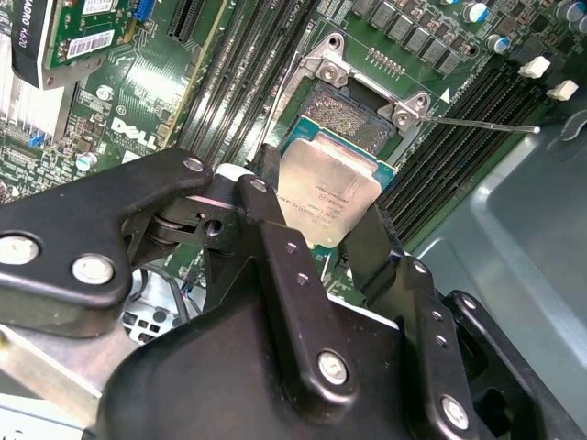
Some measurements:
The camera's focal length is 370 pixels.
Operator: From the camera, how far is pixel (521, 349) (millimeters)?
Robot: Somewhere near 154 millimeters.
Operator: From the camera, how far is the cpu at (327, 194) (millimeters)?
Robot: Somewhere near 147 millimeters.
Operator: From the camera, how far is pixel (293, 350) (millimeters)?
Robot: Somewhere near 62 millimeters.
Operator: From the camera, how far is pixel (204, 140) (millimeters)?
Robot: Somewhere near 205 millimeters.
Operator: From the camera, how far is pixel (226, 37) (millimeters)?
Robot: Somewhere near 175 millimeters.
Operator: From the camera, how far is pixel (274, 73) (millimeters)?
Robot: Somewhere near 186 millimeters.
